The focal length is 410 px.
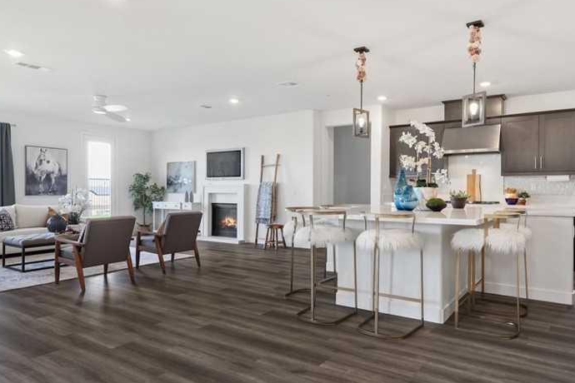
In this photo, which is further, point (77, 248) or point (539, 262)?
point (77, 248)

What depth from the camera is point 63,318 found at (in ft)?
12.3

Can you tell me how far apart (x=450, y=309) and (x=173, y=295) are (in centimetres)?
278

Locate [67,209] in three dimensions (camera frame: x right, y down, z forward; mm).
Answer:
(-3438, 274, 6699)

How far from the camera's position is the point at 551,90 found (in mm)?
5945

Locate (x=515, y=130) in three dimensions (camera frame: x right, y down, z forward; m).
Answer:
(3.60, -0.97, 6.23)

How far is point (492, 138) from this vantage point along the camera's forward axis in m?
6.36

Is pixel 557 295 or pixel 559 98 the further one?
pixel 559 98

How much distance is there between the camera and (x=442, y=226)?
341cm

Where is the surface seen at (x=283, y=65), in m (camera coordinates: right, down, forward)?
(-0.03, -1.56, 5.02)

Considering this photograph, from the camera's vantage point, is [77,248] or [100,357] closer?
[100,357]

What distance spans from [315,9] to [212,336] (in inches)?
109

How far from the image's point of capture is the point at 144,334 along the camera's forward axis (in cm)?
333

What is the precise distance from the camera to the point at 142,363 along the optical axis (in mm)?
2782

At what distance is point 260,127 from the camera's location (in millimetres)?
8724

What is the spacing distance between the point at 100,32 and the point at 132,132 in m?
6.81

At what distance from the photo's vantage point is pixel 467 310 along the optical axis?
3.72 meters

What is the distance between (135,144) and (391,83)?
23.6 ft

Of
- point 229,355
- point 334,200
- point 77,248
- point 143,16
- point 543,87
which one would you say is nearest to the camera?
point 229,355

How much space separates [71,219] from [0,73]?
89.1 inches

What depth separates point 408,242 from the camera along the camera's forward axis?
3.15m

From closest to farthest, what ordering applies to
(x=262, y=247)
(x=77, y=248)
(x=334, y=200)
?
(x=77, y=248)
(x=262, y=247)
(x=334, y=200)

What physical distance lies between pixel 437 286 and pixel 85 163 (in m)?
8.65
